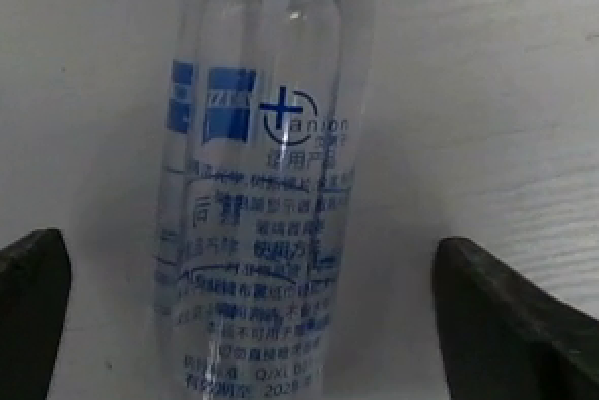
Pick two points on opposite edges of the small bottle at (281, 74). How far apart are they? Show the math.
Actual size ≈ 3.3 cm
Edge pixels: (173, 64), (363, 82)
Apparent size = √((363 - 173)² + (82 - 64)²) = 191 px
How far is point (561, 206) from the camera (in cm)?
14.7
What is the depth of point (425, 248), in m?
0.15
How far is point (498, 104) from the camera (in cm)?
14.4
